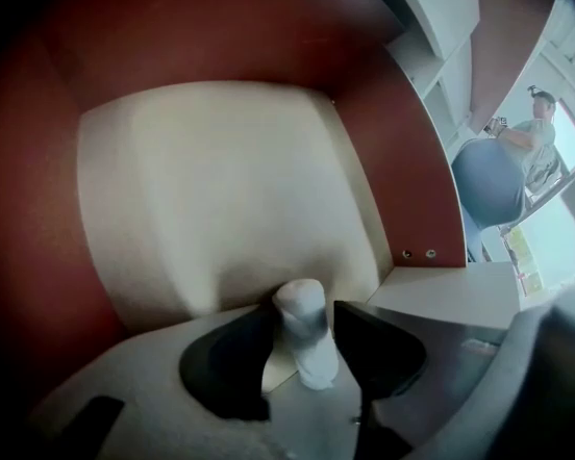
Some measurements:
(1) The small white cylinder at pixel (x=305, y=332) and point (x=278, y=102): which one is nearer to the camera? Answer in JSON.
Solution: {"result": "small white cylinder at pixel (x=305, y=332)"}
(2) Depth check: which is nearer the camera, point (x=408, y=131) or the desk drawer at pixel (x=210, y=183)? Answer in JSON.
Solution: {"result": "desk drawer at pixel (x=210, y=183)"}
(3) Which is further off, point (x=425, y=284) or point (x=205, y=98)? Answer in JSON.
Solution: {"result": "point (x=425, y=284)"}
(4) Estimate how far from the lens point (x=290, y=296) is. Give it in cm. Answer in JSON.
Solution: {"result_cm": 11.0}
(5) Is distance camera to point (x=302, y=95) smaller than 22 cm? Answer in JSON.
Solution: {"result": true}
